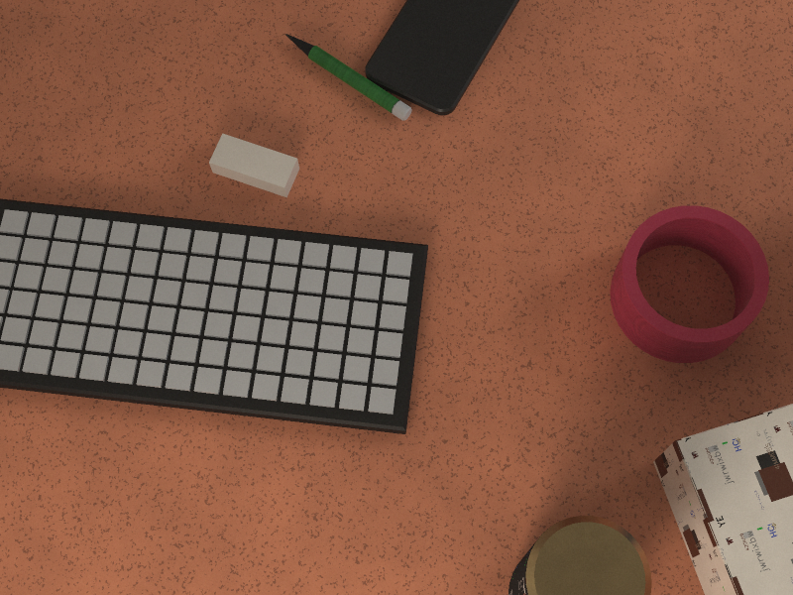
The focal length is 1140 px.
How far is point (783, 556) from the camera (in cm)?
65.3
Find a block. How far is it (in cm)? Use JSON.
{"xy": [254, 165], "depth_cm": 79.4}
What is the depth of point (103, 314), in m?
0.759
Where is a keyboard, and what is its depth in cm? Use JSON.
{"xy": [209, 315], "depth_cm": 75.8}
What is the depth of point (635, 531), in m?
0.725
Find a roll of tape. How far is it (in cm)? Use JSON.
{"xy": [710, 241], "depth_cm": 76.8}
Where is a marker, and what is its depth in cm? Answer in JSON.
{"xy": [354, 78], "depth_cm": 82.2}
